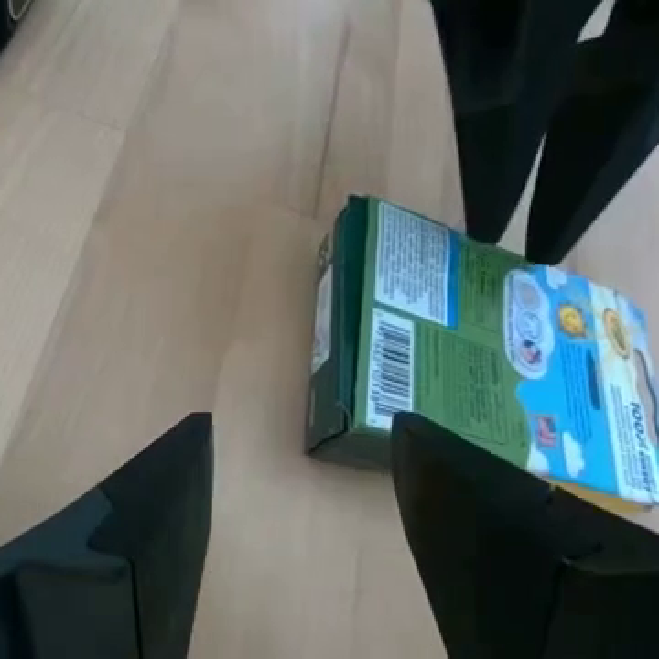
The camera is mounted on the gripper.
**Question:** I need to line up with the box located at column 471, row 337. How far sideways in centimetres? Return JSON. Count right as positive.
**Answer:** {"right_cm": 5.3}

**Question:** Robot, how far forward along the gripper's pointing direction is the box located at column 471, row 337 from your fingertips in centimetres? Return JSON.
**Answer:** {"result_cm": 5.8}

